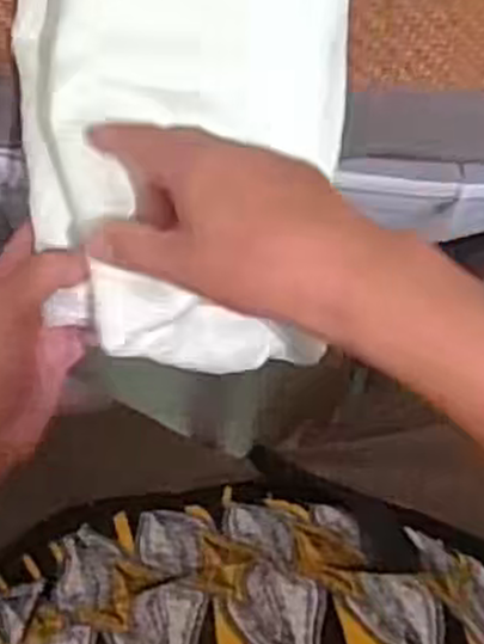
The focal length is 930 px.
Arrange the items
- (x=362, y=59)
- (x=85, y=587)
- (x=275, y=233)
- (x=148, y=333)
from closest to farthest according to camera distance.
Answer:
(x=275, y=233), (x=85, y=587), (x=148, y=333), (x=362, y=59)

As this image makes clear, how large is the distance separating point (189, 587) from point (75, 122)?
0.229m

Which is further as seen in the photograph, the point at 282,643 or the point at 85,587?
the point at 85,587

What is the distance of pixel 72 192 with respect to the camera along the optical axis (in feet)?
1.450

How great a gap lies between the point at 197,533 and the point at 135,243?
12.6 centimetres

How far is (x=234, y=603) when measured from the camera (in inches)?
12.41

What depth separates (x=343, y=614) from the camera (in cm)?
31.1

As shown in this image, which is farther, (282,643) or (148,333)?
(148,333)

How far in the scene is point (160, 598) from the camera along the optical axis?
32.7cm

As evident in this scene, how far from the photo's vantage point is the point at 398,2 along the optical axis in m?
0.554

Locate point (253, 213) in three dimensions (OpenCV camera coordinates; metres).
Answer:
(0.004, -0.041, 0.350)

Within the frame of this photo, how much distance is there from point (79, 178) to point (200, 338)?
10.0 cm

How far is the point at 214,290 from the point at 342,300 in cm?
4.9

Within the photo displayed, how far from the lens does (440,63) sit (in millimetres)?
557

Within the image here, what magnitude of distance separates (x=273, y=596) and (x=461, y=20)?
1.263 ft

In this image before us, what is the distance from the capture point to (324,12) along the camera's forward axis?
48.6 cm

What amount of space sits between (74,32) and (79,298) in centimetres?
13.1

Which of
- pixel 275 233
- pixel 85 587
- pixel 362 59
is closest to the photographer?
pixel 275 233

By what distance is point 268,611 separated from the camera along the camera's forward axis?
312mm

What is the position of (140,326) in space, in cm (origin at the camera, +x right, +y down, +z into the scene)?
(-4.7, 0.2, 43.1)

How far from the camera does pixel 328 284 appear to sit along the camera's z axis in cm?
34.2

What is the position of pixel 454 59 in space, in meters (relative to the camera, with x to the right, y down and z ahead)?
(0.127, -0.157, 0.558)

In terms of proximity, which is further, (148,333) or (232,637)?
(148,333)
